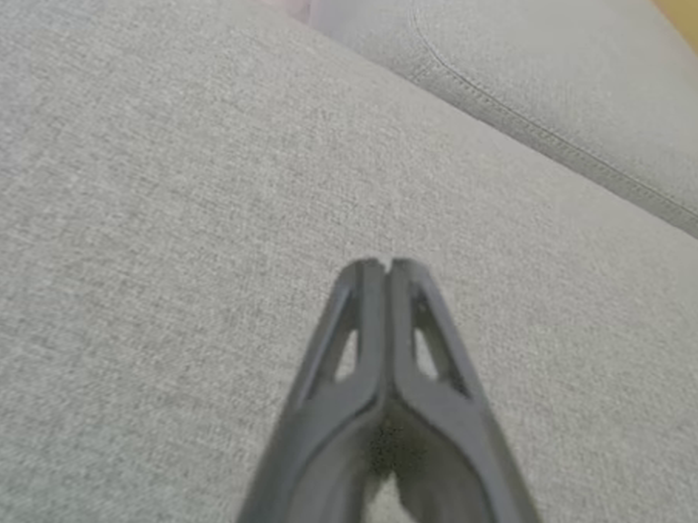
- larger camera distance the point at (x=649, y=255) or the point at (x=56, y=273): The point at (x=649, y=255).
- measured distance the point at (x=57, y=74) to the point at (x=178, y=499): 6 inches.
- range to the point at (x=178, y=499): 6 inches.
